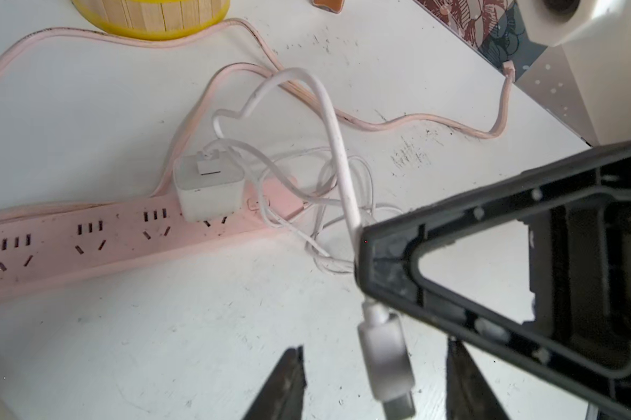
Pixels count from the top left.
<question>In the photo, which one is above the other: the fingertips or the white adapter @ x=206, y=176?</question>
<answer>In the photo, the white adapter @ x=206, y=176 is above the fingertips.</answer>
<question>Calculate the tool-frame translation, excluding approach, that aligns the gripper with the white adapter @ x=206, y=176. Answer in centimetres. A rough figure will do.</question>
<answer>The sideways and vertical offset from the gripper's axis to the white adapter @ x=206, y=176 is 11 cm to the left and 4 cm down.</answer>
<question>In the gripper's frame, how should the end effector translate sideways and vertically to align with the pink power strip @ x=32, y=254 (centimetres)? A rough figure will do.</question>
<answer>Go 23 cm to the left and 8 cm down.</answer>
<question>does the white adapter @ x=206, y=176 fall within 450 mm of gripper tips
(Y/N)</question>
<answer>Y</answer>
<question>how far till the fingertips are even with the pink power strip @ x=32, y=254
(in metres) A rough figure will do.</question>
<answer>Looks like 0.13 m.</answer>
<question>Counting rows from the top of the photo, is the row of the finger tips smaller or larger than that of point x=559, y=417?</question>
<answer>The row number is smaller for the finger tips.</answer>
